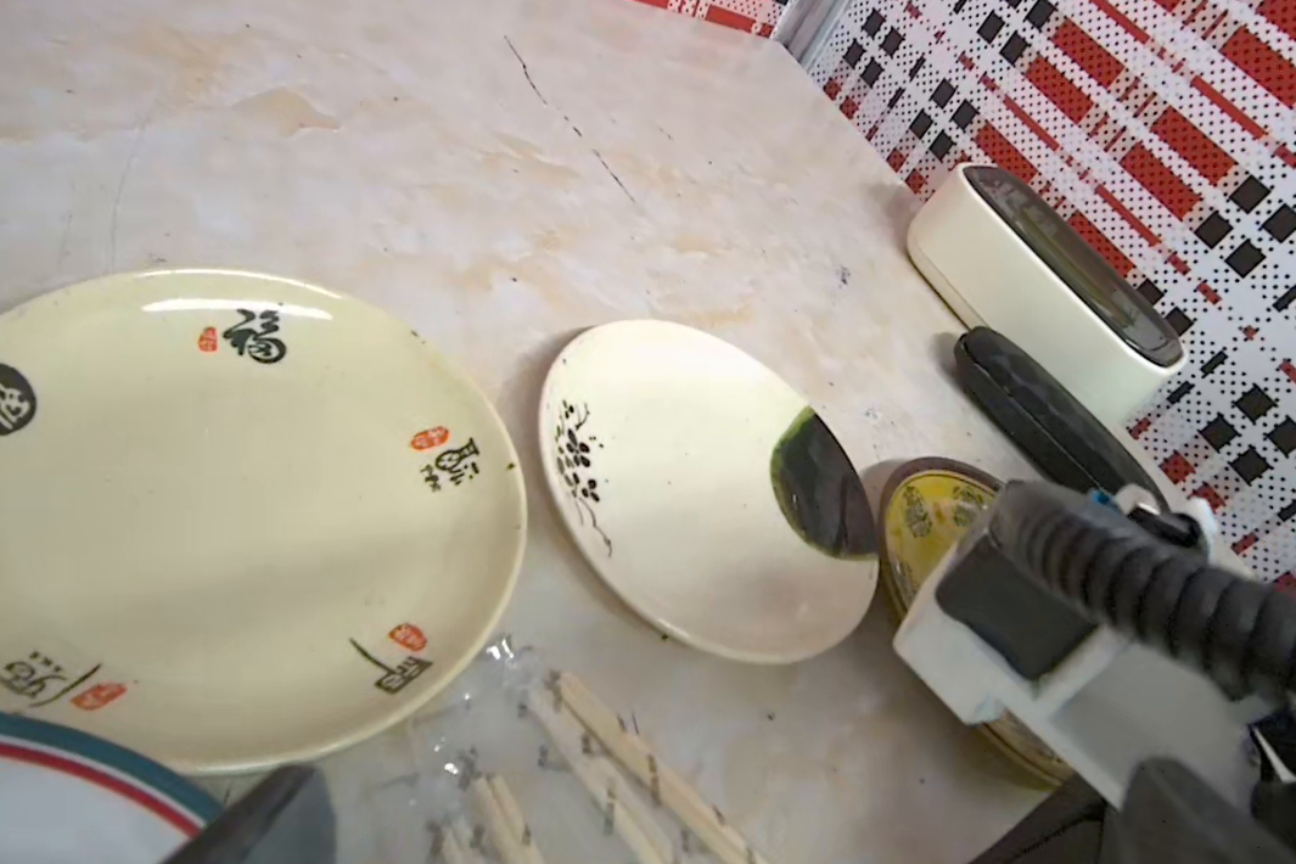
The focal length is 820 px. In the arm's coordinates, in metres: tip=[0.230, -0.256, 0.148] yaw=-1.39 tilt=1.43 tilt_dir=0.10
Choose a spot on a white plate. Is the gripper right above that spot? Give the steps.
White plate: at (194, 498)
Spot straight below the gripper: below the picture
Error right in the picture: about -0.092 m
Error up in the picture: about 0.110 m
Picture right, in the arm's axes = (cos(yaw), sin(yaw)) = (cos(-1.39), sin(-1.39)) = (0.180, -0.984)
Picture up, in the arm's axes = (-sin(yaw), cos(yaw)) = (0.984, 0.180)
Move = error right * picture right + error up * picture up = -0.092 * (0.180, -0.984) + 0.110 * (0.984, 0.180) = (0.092, 0.110) m
Target = tip + move = (0.230, -0.256) + (0.092, 0.110) = (0.322, -0.146) m
Length of the move = sqrt(0.092^2 + 0.110^2) = 0.143 m
Lined up (within 0.02 m)? 0.143 >= 0.02, so no
